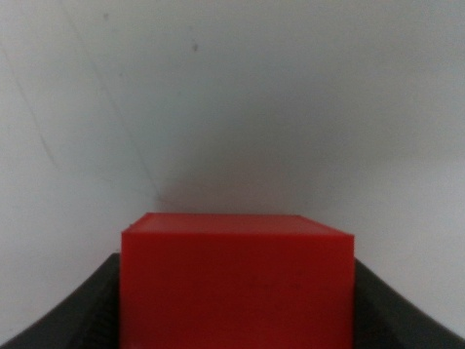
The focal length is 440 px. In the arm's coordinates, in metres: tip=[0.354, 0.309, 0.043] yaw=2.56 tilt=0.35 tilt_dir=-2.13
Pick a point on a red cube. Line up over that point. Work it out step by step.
Red cube: pixel (234, 284)
Where the gripper would land: (227, 292)
Gap right in the image ≈ 0.001 m
Gap up in the image ≈ 0.006 m
Image right, in the arm's axes = (cos(yaw), sin(yaw)) = (cos(2.56), sin(2.56)) = (-0.836, 0.549)
Image up, in the arm's axes = (-sin(yaw), cos(yaw)) = (-0.549, -0.836)
Move = gap right * image right + gap up * image up = 0.001 * (-0.836, 0.549) + 0.006 * (-0.549, -0.836) = (-0.004, -0.004) m
New position = tip + move = (0.354, 0.309) + (-0.004, -0.004) = (0.350, 0.305) m
Length of the move = sqrt((-0.004)^2 + (-0.004)^2) = 0.006 m
Lined up before the move (within 0.02 m)? 0.006 < 0.02, so yes
